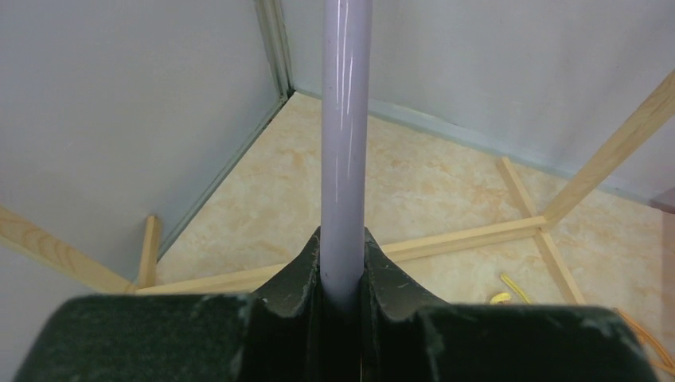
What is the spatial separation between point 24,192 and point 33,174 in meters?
0.020

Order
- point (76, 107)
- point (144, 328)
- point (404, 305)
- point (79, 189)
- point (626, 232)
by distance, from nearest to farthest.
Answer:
point (144, 328), point (404, 305), point (76, 107), point (79, 189), point (626, 232)

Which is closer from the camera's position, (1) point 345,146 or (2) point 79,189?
(1) point 345,146

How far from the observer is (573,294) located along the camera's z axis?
459mm

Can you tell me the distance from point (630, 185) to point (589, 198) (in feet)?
0.267

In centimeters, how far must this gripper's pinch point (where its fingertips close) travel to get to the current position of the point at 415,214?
42.5

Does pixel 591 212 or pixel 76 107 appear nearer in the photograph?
pixel 76 107

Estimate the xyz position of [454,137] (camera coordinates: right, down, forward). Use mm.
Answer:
(208, -101, 645)

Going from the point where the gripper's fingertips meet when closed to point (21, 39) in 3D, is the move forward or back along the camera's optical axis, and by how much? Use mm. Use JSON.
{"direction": "forward", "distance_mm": 169}

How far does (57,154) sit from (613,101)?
729 millimetres

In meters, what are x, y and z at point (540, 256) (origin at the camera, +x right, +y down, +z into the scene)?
(0.296, 0.098, 0.511)

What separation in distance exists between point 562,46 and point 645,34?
8.7 centimetres

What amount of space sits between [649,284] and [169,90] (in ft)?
2.429

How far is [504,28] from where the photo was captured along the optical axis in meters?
0.486

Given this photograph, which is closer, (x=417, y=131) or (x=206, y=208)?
(x=206, y=208)

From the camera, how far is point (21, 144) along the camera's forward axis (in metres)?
0.347

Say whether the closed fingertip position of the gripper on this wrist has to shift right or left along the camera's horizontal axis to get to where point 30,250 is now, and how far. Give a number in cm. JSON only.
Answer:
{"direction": "left", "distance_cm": 28.5}

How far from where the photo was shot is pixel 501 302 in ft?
1.596

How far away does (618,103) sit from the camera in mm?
493

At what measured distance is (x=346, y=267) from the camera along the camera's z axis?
9.8cm

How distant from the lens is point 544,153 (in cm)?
60.8

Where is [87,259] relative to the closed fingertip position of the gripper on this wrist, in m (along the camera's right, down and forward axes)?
(-0.284, 0.057, 0.228)

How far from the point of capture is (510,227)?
48.8cm

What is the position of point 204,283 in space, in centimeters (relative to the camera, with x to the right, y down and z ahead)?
(-18.9, 12.6, 46.7)

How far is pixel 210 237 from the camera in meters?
0.545

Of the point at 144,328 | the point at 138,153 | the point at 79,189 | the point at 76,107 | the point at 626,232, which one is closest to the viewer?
the point at 144,328

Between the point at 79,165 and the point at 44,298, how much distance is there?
0.590ft
